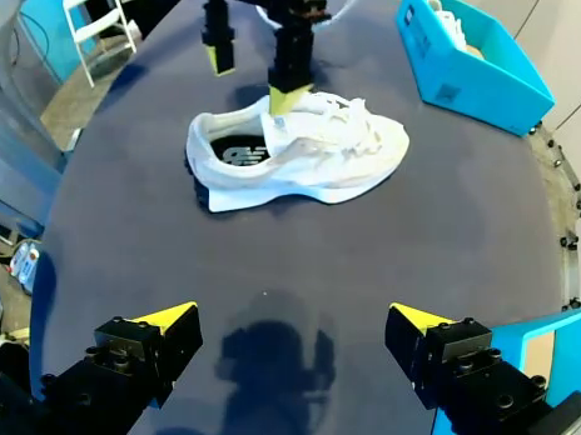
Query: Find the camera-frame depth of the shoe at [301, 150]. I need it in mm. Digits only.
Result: 250
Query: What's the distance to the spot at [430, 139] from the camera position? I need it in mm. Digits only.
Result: 392
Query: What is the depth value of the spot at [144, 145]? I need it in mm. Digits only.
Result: 365
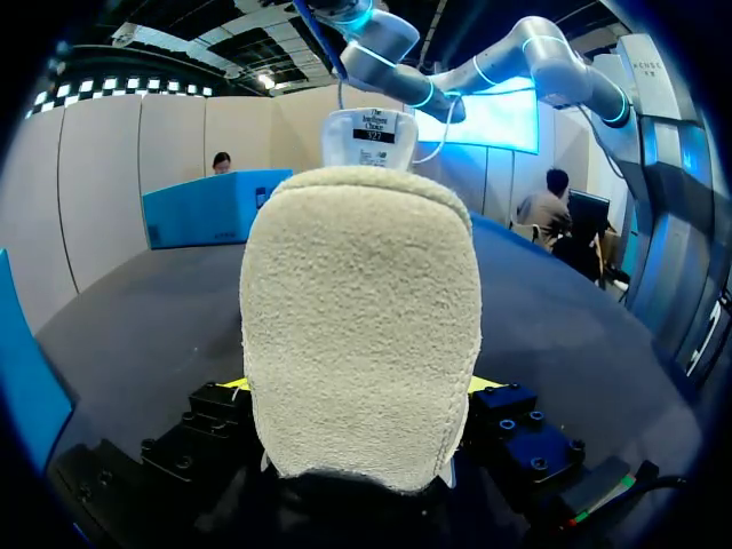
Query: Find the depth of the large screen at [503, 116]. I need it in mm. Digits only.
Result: 1275
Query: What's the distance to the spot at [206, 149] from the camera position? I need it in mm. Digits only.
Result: 1819
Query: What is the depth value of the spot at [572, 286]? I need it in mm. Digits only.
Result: 273
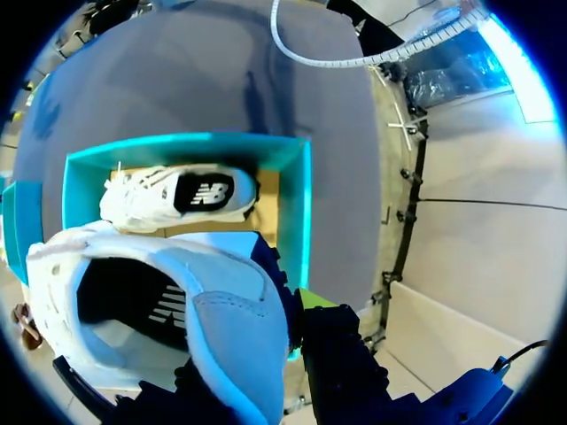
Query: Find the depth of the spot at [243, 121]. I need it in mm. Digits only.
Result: 315
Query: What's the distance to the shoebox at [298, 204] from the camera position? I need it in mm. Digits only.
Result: 224
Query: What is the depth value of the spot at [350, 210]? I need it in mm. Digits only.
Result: 371
